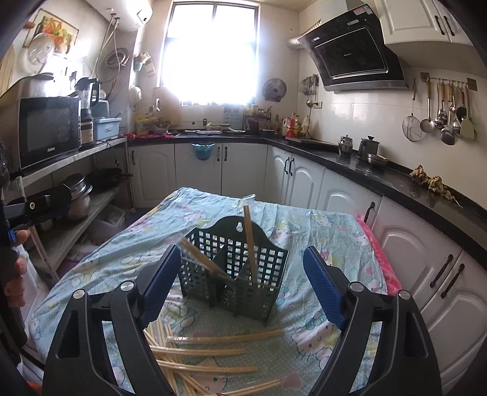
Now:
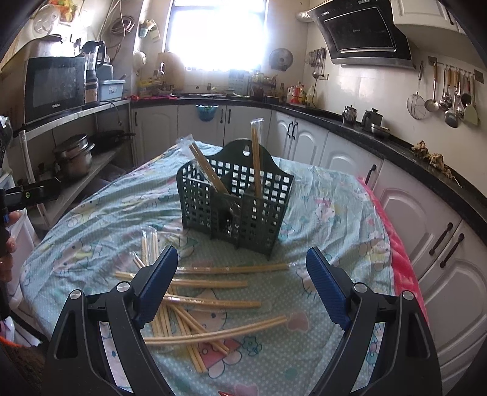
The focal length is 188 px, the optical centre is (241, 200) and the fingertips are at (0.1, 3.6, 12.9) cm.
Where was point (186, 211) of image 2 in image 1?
[184, 282]
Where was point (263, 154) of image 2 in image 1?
[255, 231]
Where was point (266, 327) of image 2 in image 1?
[262, 388]
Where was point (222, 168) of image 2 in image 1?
[217, 242]
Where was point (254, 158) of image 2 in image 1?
[248, 234]
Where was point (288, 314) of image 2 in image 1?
[282, 377]
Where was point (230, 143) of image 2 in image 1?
[223, 218]
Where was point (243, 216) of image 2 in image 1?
[240, 287]
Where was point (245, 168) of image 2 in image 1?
[239, 243]
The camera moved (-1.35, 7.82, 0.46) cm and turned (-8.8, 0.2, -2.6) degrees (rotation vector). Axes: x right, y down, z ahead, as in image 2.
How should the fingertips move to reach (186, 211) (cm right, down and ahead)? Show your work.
In image 1: (184, 282)
Lens distortion: too large to triangulate
Depth by eye: about 32.1 cm
Right of the camera: about -9.9 cm
Down from the camera: about 2.0 cm
Offset = (right, down, depth) - fingertips = (-9.9, 2.0, 32.1) - (0.1, 3.6, 12.9) = (-10.0, -1.6, 19.2) cm
Between the fingers? no
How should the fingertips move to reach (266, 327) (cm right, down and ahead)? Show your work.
In image 1: (262, 388)
Lens distortion: significant, but it mostly cancels in the depth
With the camera's turn undone = (262, 388) rotated by (8.8, -0.2, 2.6) degrees = (252, 338)
Parallax in x = 252 - 266 = -14 px
Pixels from centre = 252 - 241 = 11 px
Depth = (focal length * move right - pixels from centre * move ahead) / parallax = (188 * (-1.35) - 11 * 0.46) / (-14) = (-253.8 - 5.06) / (-14) = -258.86 / (-14) = 18.5 cm
Right of the camera: about 2.9 cm
Down from the camera: about 15.1 cm
Offset = (right, down, depth) - fingertips = (2.9, 15.1, 18.5) - (0.1, 3.6, 12.9) = (2.8, 11.5, 5.6) cm
Between the fingers? no
